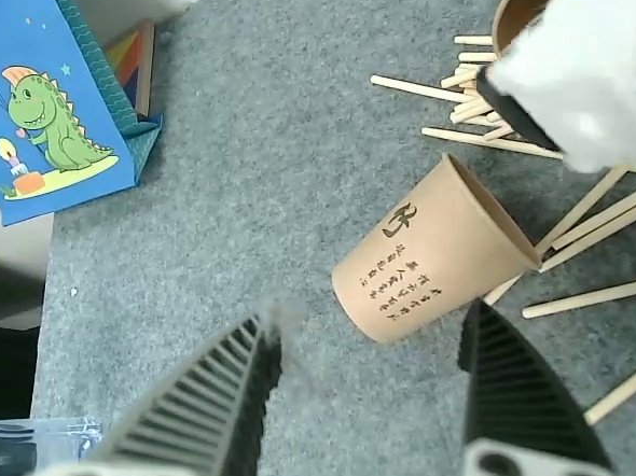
Between the paper cup at (433, 251) and the point at (74, 78), the object deeper in the scene is the point at (74, 78).
Out of the point at (520, 63) and the point at (537, 291), the one further from the camera is the point at (537, 291).
The camera sees the point at (416, 303) at a depth of 9 in.
The point at (59, 334) appears at a camera distance of 18 in.
In this photo, of the point at (516, 50) and the point at (281, 179), the more distant one is the point at (281, 179).
The vector from the point at (416, 303) to the paper cup at (433, 251) has a length of 1 in.
